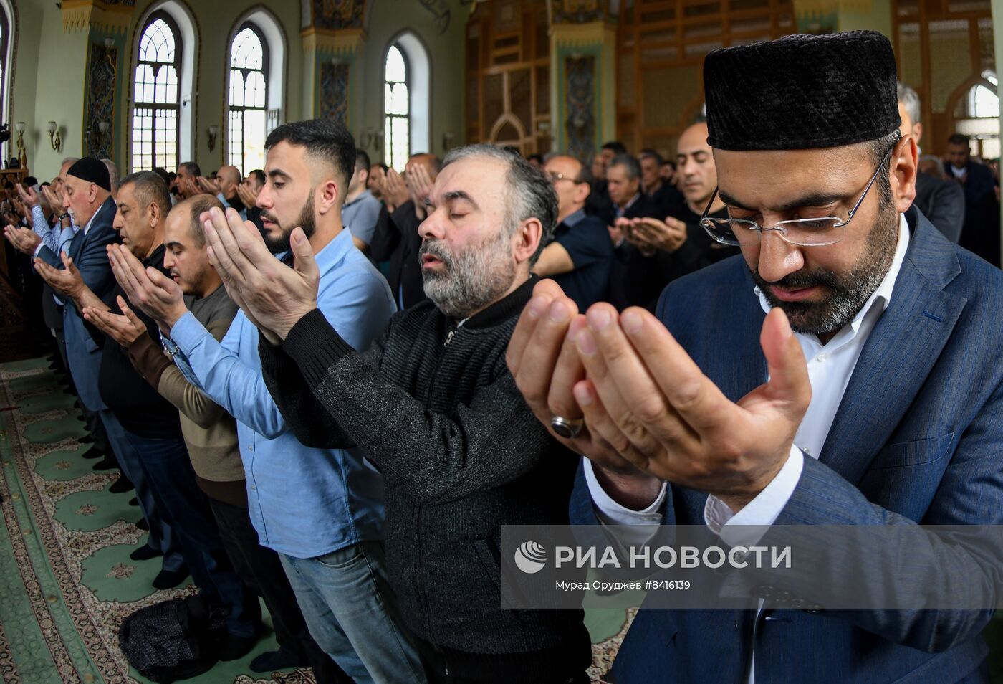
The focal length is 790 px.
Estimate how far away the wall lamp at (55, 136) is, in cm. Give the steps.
Edge pixels: (54, 121), (57, 152)
Real size ≈ 32.6 cm
Size in pixels = √((57 - 54)² + (152 - 121)²) = 31 px
Depth = focal length · real size / size in pixels = 790 · 32.6 / 31 = 830.8 cm
